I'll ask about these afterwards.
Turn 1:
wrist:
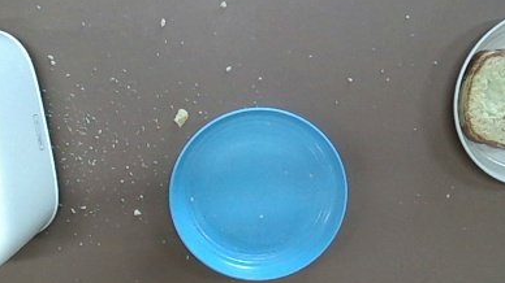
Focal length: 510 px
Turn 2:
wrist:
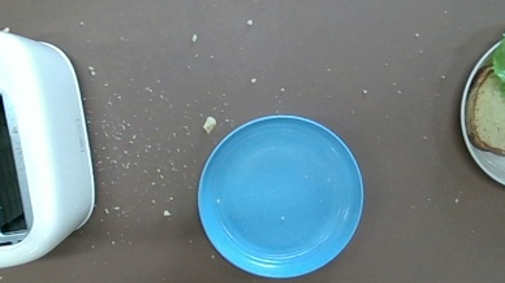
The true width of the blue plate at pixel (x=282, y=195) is 19.9 centimeters.
